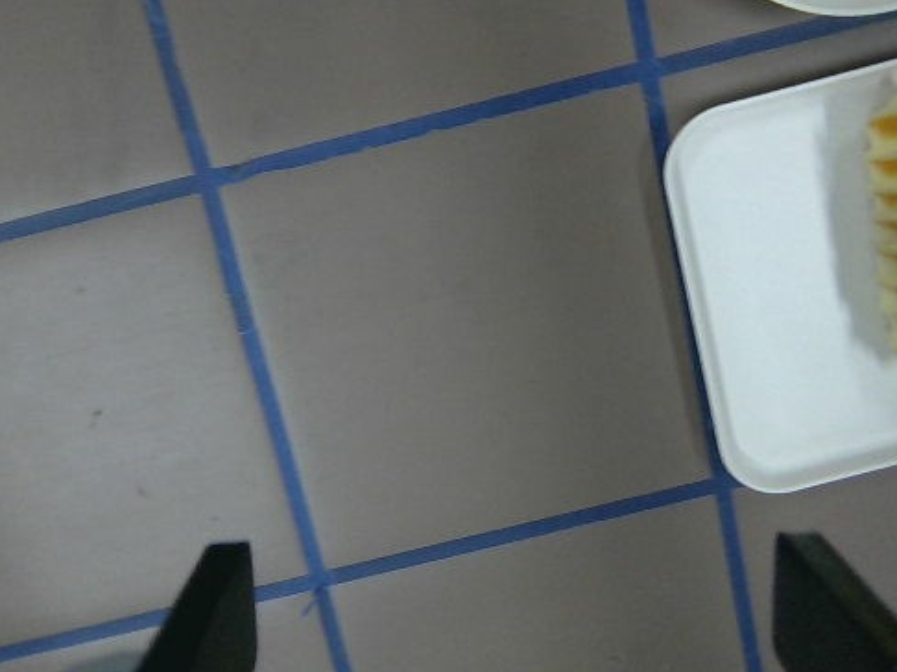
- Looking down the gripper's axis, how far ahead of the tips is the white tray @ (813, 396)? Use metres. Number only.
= 0.319
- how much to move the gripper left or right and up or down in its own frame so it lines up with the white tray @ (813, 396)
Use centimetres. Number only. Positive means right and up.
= 19.4, -6.2
